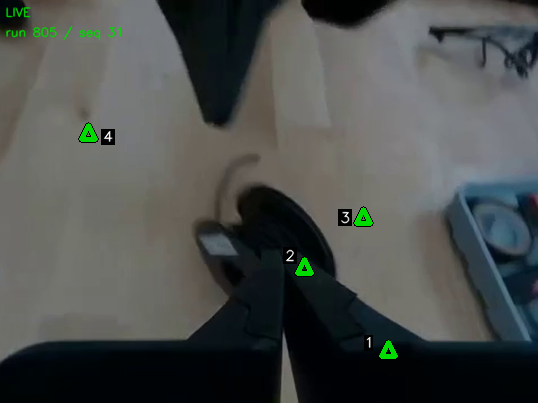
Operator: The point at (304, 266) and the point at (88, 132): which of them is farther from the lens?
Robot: the point at (88, 132)
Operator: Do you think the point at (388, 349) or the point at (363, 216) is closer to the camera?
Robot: the point at (388, 349)
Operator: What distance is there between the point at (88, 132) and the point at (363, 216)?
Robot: 7.6in
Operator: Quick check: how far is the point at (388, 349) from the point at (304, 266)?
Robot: 1.9in
